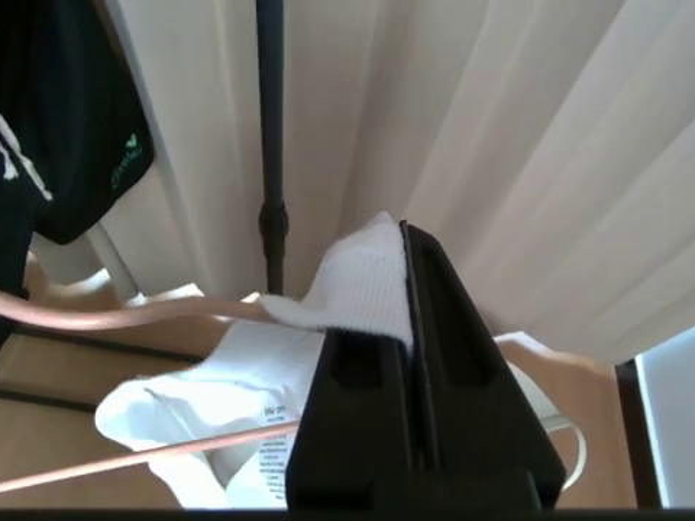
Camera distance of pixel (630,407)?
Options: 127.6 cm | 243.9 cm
127.6 cm

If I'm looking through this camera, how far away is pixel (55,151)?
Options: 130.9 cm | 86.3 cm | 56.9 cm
56.9 cm

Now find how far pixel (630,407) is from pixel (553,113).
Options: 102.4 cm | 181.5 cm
102.4 cm

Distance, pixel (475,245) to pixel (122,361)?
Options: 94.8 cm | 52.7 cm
94.8 cm

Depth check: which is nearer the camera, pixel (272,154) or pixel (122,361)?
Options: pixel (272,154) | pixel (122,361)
pixel (272,154)

